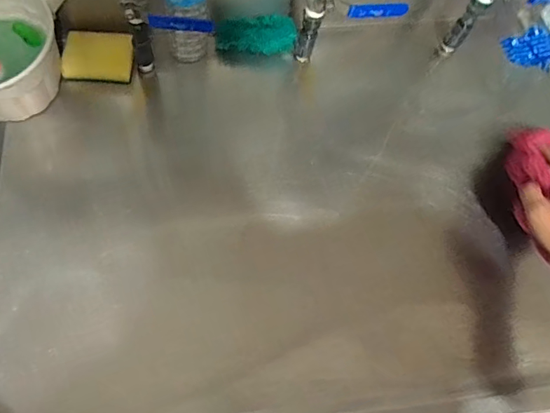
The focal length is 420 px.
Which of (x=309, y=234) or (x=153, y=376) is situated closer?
(x=153, y=376)

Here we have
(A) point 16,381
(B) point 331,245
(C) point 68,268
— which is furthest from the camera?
(B) point 331,245

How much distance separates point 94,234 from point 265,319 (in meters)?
0.239

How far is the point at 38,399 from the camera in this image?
1.398ft

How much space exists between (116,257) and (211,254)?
12.0 centimetres

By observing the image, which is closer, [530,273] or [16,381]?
[16,381]

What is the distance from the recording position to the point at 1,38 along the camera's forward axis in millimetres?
534

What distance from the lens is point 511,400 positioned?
536 millimetres

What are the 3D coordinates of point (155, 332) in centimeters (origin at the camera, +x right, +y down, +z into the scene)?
(-14.5, 15.3, 49.6)

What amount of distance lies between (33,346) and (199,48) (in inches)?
18.31

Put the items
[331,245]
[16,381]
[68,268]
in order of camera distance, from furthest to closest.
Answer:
[331,245] → [68,268] → [16,381]

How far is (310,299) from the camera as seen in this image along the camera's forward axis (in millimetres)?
520

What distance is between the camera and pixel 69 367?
1.488ft

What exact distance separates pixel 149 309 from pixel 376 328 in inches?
10.80

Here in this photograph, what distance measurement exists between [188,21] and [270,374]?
43.4 cm

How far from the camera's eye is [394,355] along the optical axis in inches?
20.10

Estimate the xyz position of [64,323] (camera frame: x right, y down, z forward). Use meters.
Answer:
(-0.247, 0.138, 0.468)

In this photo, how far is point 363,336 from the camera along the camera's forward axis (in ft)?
1.687

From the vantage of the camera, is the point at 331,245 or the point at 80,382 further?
the point at 331,245

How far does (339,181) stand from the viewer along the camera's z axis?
0.594 m

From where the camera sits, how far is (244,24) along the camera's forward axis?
660 millimetres

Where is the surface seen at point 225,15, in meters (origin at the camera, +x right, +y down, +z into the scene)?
(-0.080, -0.306, 0.664)

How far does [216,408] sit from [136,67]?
0.488 m
